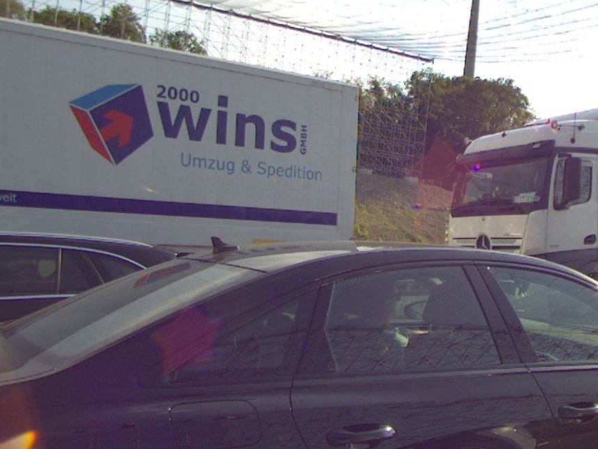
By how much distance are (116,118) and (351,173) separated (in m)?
3.24

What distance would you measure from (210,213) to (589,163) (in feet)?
21.7

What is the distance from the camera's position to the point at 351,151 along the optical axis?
31.4ft

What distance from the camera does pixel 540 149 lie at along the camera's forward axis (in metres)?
10.8

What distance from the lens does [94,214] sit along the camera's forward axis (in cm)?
798

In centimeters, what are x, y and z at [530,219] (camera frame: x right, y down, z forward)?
(371, -7, 1066)

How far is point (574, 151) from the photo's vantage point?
1108cm

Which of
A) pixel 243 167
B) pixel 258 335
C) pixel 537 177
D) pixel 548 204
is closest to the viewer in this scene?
pixel 258 335

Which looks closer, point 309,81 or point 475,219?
point 309,81

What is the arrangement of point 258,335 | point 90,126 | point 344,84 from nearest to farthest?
point 258,335, point 90,126, point 344,84

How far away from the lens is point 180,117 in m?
8.40

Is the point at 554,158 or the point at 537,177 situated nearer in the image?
the point at 554,158

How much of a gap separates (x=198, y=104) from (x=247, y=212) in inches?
56.0

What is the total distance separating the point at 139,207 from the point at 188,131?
1076mm

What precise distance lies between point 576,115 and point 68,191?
28.1ft

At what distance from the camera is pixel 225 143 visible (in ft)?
28.5

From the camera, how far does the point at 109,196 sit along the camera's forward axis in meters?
8.04

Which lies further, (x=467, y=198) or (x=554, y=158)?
(x=467, y=198)

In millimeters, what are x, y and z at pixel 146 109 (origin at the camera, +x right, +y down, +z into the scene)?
(-1795, -1299, 8244)

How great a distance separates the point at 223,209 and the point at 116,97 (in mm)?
1790

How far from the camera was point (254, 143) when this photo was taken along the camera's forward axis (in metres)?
8.87

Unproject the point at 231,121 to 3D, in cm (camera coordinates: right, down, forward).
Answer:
(-84, -125, 872)

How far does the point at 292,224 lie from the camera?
360 inches
